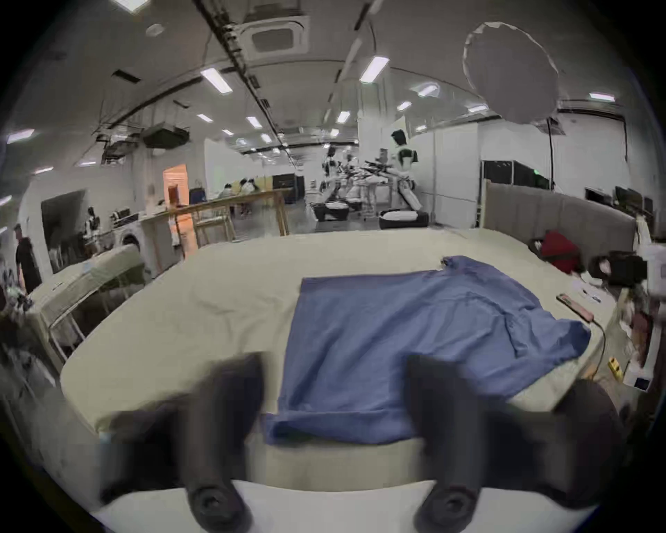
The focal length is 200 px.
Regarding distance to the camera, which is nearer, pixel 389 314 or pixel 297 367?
pixel 297 367

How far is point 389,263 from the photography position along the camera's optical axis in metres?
0.689

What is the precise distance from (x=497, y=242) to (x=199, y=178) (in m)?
7.534

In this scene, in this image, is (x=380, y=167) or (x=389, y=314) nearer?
(x=389, y=314)

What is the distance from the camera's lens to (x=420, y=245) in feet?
2.862

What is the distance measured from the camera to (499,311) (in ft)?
1.146

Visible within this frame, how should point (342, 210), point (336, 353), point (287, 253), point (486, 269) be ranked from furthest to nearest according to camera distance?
point (342, 210) > point (287, 253) > point (486, 269) > point (336, 353)

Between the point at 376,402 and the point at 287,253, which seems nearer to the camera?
the point at 376,402

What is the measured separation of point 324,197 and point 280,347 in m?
3.835

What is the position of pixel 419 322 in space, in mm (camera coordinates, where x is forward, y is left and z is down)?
(371, -178, 113)

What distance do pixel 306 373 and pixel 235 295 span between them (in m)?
0.363

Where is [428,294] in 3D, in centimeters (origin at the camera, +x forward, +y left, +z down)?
(46.0, -24.1, 6.9)

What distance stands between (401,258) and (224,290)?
0.638 meters

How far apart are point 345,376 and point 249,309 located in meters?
0.305

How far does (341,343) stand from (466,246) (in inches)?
33.13

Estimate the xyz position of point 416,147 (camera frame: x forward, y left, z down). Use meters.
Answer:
(3.141, -1.605, -2.322)

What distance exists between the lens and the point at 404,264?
26.29 inches

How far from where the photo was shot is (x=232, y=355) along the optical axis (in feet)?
1.034

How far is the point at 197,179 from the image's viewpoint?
205.10 inches

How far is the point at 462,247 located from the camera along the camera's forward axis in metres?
0.814

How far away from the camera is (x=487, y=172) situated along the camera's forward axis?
311.0 centimetres

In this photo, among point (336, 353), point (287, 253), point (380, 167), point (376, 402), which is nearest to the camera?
point (376, 402)

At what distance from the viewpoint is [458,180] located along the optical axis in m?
2.458
